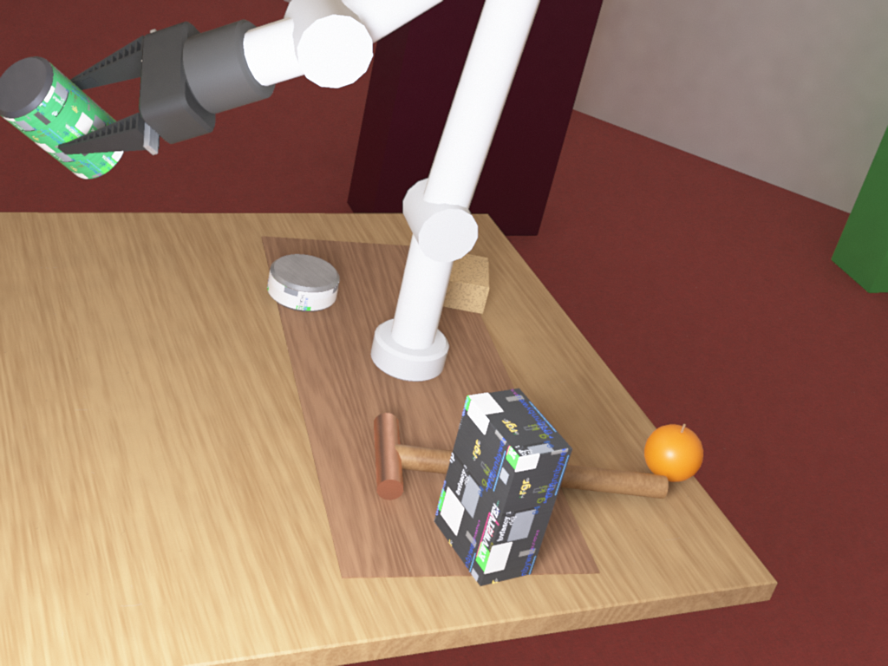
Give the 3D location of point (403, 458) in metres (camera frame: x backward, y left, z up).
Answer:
(-1.305, 0.041, -0.128)

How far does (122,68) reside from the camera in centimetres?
121.0

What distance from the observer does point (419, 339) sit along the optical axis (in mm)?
1447

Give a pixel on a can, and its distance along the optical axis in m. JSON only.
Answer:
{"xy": [54, 114], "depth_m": 1.170}

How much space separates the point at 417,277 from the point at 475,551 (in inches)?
13.52

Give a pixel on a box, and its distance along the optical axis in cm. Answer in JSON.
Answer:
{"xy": [501, 485], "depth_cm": 114.5}

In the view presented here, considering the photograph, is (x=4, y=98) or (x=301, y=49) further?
(x=4, y=98)

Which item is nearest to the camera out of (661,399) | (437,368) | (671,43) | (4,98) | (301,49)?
(301,49)

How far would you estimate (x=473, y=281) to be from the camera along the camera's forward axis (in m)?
1.604

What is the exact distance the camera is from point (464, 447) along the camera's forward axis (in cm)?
119.5

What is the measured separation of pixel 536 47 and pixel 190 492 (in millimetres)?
2086

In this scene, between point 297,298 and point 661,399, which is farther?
point 661,399

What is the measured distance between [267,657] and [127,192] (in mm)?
2257

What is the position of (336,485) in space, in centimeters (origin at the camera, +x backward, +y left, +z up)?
(-127.9, 10.7, -15.2)

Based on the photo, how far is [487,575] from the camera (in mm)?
1193

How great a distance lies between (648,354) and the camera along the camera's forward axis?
301.6cm

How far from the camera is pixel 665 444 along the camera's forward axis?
137.3 centimetres

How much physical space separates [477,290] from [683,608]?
508mm

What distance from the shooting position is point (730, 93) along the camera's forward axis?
400.8 centimetres
